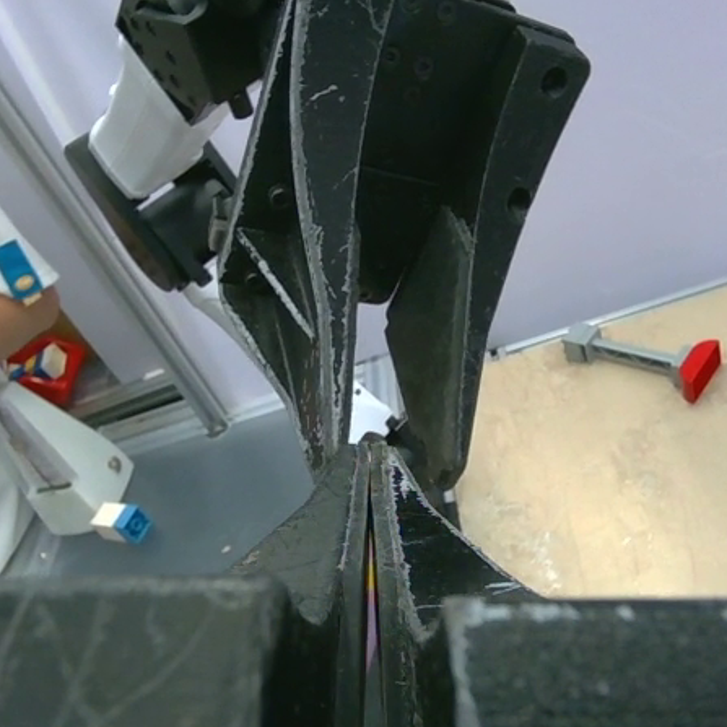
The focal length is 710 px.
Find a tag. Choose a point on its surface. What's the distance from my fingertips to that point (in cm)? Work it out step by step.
Where the fingertips would meet: at (368, 499), depth ≈ 14.8 cm
Tag: at (7, 254), depth ≈ 69.4 cm
Forward = object depth - fingertip depth = 69.4 - 14.8 = 54.6 cm
Right of the fingertips ≈ -36.4 cm
Down from the fingertips ≈ -14.4 cm
Total distance = √(forward² + right² + down²) = √(54.6² + (-36.4)² + (-14.4)²) = 67.2 cm
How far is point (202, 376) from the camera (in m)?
0.907
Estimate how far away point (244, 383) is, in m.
0.920
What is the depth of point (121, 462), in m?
0.913
